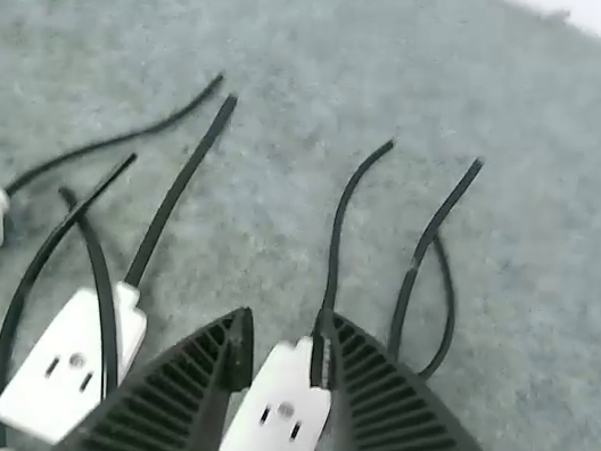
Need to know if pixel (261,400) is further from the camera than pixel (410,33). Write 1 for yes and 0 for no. 0
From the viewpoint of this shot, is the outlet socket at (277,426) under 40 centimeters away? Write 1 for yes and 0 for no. 1
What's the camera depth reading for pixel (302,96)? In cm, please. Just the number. 29.8
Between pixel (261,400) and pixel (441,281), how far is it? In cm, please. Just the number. 11.7
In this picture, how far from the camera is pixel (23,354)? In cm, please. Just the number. 18.7
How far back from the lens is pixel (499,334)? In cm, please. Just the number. 25.2
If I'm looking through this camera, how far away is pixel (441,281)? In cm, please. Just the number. 25.8
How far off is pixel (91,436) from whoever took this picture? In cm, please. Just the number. 8.1
